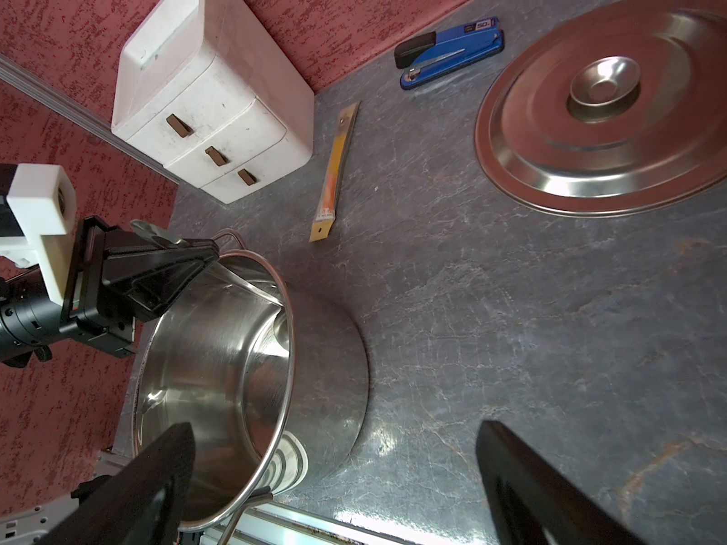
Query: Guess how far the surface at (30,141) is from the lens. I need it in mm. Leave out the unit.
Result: 606
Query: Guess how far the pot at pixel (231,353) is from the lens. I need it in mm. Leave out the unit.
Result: 474
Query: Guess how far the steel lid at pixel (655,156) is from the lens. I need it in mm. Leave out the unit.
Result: 327
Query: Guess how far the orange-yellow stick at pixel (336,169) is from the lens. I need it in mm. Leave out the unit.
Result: 533
